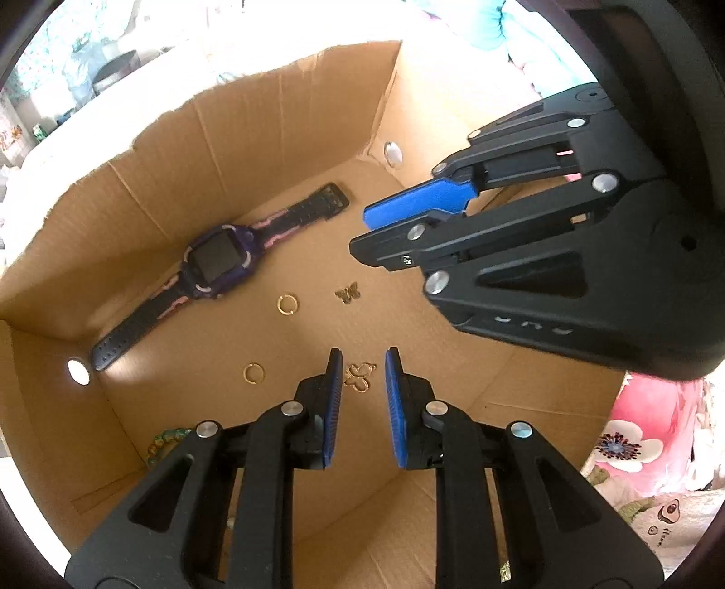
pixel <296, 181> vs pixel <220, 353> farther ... pixel <296, 181>
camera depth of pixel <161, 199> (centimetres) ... 10.9
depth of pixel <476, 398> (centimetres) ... 17.5
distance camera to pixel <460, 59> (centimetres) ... 10.8
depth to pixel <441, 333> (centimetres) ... 18.3
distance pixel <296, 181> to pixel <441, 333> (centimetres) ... 14.8
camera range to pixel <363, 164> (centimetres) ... 20.9
